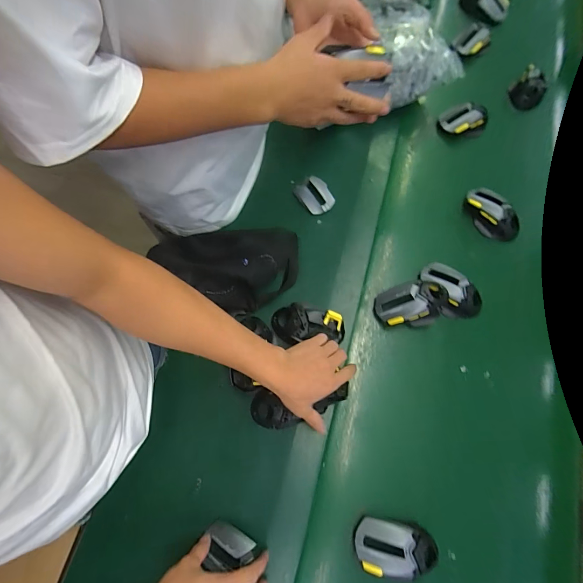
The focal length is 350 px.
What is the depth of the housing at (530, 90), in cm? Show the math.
Endpoints: (543, 73), (514, 108)
Real span ≈ 10.1 cm
Apparent span = √((543 - 514)² + (108 - 73)²) = 45 px
Distance = focal length · real span / apparent span = 350 · 10.1 / 45 = 78.6 cm
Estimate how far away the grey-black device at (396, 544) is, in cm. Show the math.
Endpoints: (354, 548), (437, 548)
Real span ≈ 11.5 cm
Apparent span = 437 - 354 = 83 px
Distance = focal length · real span / apparent span = 350 · 11.5 / 83 = 48.5 cm
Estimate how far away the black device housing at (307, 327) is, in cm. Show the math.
Endpoints: (271, 326), (343, 321)
Real span ≈ 11.8 cm
Apparent span = √((343 - 271)² + (326 - 321)²) = 72 px
Distance = focal length · real span / apparent span = 350 · 11.8 / 72 = 57.4 cm
